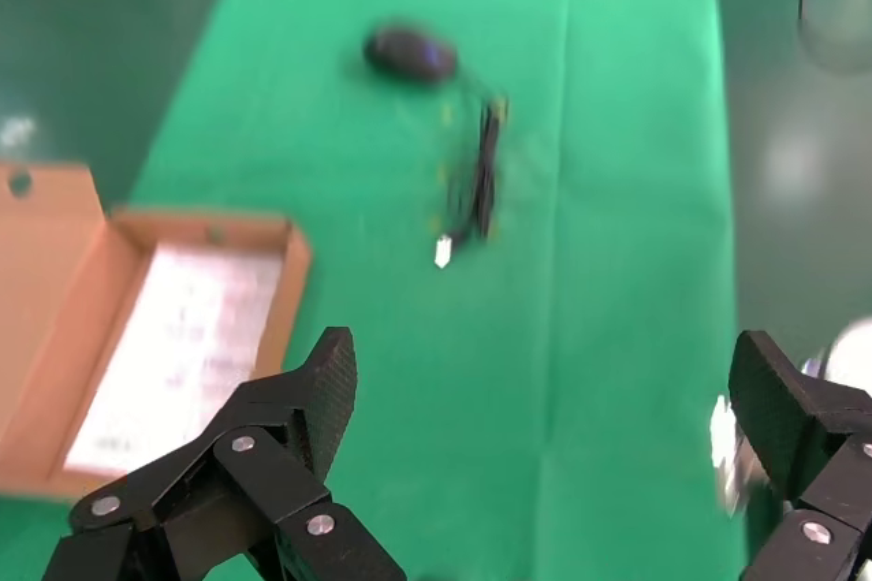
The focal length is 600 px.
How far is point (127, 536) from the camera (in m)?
0.085
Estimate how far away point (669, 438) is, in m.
0.442
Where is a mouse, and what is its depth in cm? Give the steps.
Location: (409, 52)
Endpoints: (401, 79), (421, 31)
Size in the image = √((421 - 401)² + (79 - 31)²) = 52 px
True size ≈ 5.1 cm
Distance from the camera = focal length · true size / size in the image = 600 · 5.1 / 52 = 58.8 cm
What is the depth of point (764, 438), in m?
0.139
